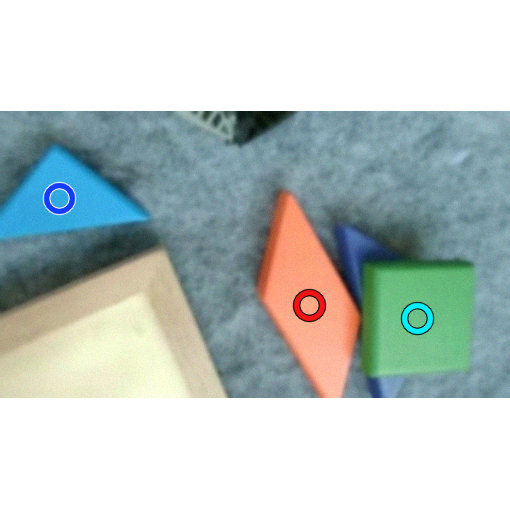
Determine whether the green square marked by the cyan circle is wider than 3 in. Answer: No.
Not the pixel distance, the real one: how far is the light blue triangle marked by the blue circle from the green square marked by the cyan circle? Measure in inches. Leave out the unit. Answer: 4.3
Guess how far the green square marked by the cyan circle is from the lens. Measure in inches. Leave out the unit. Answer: 5.0
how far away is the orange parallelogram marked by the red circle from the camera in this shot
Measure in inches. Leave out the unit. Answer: 5.1
